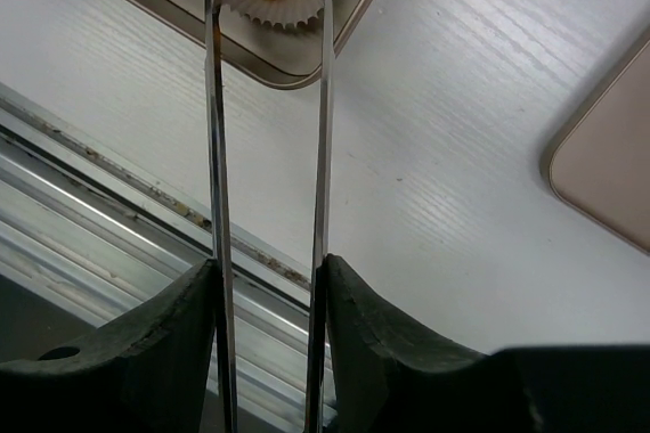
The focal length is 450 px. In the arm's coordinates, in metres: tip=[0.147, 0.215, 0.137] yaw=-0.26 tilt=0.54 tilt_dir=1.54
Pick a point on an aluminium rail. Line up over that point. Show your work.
Aluminium rail: pixel (68, 186)
Where the gripper would land: (306, 174)
Gap right in the image ≈ -0.153 m
Gap up in the image ≈ -0.013 m
Image right, in the arm's axes = (cos(yaw), sin(yaw)) = (cos(-0.26), sin(-0.26)) = (0.966, -0.257)
Image up, in the arm's axes = (-sin(yaw), cos(yaw)) = (0.257, 0.966)
Move = gap right · image right + gap up · image up = -0.153 · (0.966, -0.257) + (-0.013) · (0.257, 0.966) = (-0.151, 0.027) m
New position = tip + move = (0.147, 0.215) + (-0.151, 0.027) = (-0.004, 0.242) m
Distance to move = √((-0.151)² + 0.027²) = 0.153 m
Lined up to begin with (within 0.02 m)? 0.153 ≥ 0.02, so no
